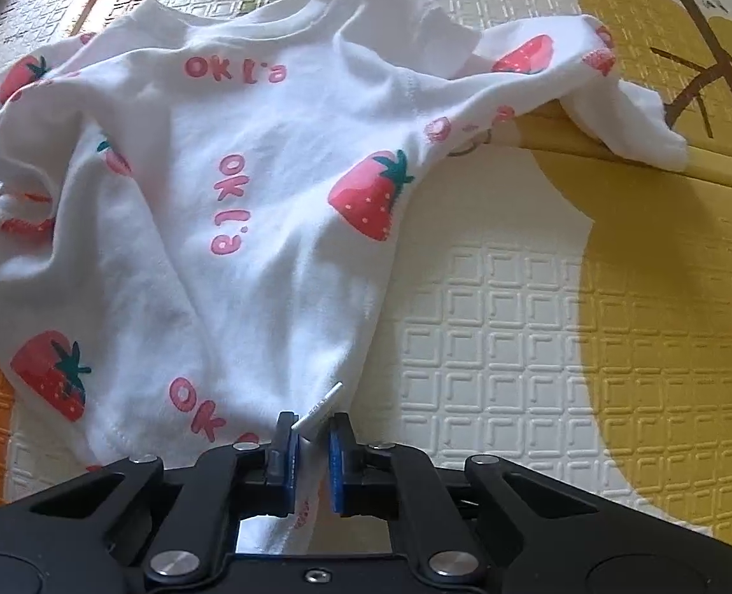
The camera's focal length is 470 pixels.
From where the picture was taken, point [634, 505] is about 6.3in away.
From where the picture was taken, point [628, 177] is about 8.3in away.
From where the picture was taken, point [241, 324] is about 6.0in away.
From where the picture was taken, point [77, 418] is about 6.2in away.
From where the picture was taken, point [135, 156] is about 7.7in away.
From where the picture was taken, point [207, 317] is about 6.2in away.
